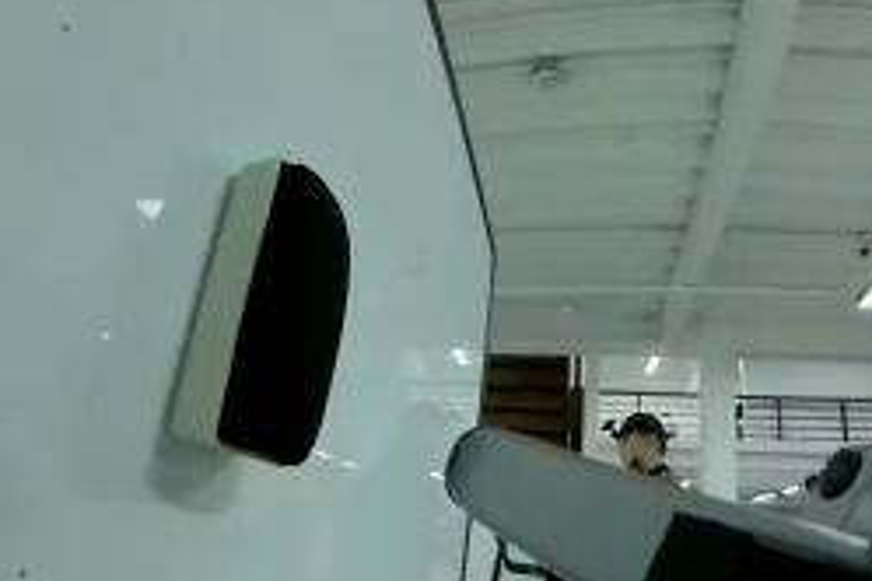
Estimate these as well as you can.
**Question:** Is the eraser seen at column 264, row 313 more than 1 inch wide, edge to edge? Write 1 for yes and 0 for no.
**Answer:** 1

